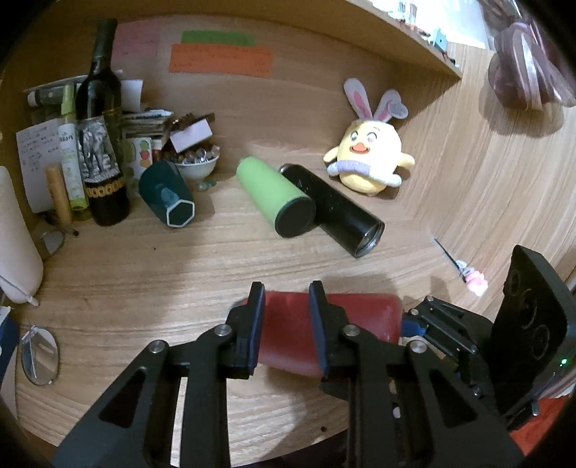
(1) Tapping the bowl at pixel (x=196, y=166) on its right edge sends it which way, away from the centre or toward the centre of the image?
Solution: away from the centre
(2) In a depth map coloured red for near and blue for far, would the yellow plush chick be bluer than the dark teal hexagonal cup at pixel (x=167, y=198)?
Solution: yes
(3) If you set aside whichever of the dark teal hexagonal cup at pixel (x=167, y=198) and the yellow plush chick is farther from the camera, is the dark teal hexagonal cup at pixel (x=167, y=198) what remains?
Solution: yes
(4) Which image half, left or right, should the arm drop a lid in so it shares a side with the part of the bowl at pixel (x=196, y=166)?
Solution: left
(5) Along the image's horizontal, which way should someone push the dark teal hexagonal cup at pixel (x=167, y=198) to move it toward the yellow plush chick, right or left?
Solution: right
